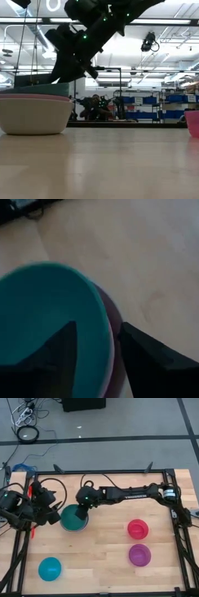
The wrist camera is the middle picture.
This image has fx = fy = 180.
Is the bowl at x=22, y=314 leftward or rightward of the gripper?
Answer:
left
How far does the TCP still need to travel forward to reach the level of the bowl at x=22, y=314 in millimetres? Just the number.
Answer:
90
